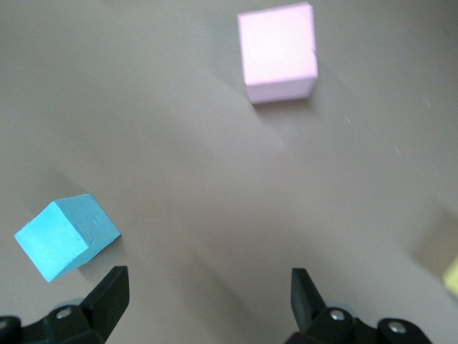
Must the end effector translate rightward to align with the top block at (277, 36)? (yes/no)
Yes.
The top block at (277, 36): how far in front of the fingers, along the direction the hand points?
9cm.
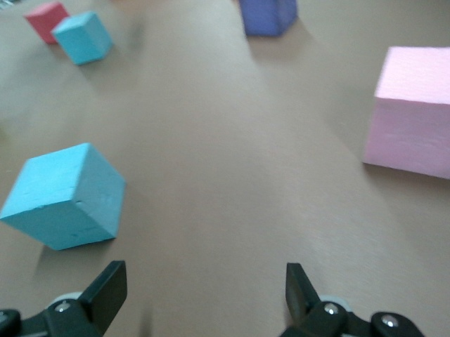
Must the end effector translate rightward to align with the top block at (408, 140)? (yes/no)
Yes.
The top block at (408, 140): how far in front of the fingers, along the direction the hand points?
3cm.
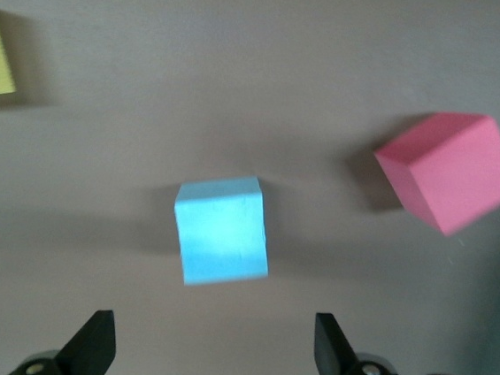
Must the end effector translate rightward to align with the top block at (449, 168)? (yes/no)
Yes.
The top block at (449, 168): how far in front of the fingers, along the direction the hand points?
7cm.
